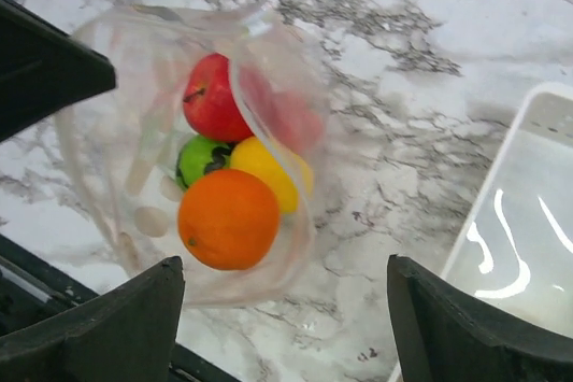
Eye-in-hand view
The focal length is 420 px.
1. What's the lateral misalignment of the red fruit at (210, 108) relative to the jaws in cm? Roughly is fine.
7 cm left
2. How far are you from the white tray at (549, 242)? Measure from the fingertips. Use cm. Roughly is fine.
32 cm
3. I need the approach-axis distance from the fingertips to the red fruit at (210, 108). Use cm. Roughly is fine.
20 cm
